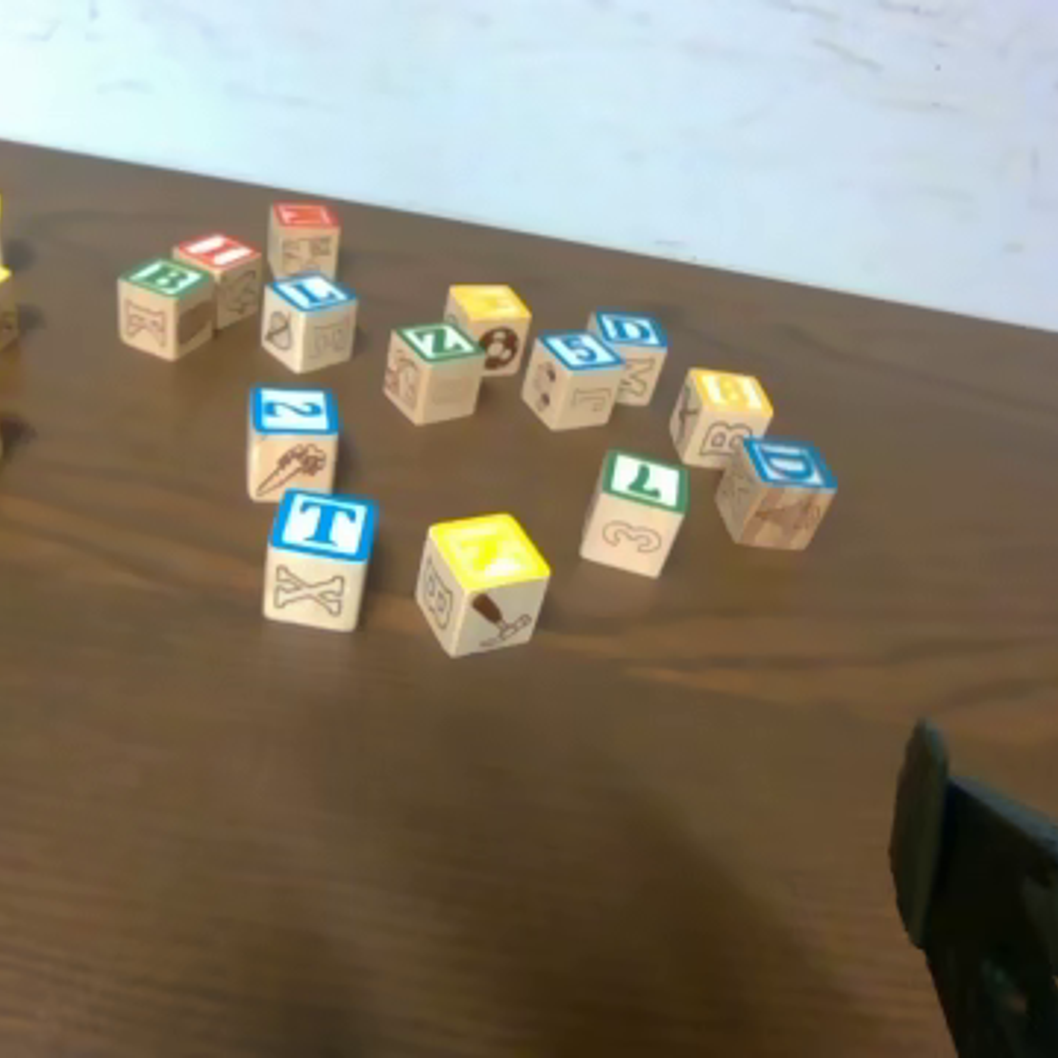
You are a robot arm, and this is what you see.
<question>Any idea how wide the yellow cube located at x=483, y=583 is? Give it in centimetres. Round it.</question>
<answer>4 centimetres</answer>
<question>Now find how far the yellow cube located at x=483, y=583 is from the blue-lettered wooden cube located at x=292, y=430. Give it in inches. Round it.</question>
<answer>4 inches</answer>
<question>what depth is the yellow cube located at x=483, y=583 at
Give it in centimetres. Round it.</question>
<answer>28 centimetres</answer>
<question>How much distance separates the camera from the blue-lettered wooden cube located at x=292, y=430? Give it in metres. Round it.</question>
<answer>0.33 metres</answer>
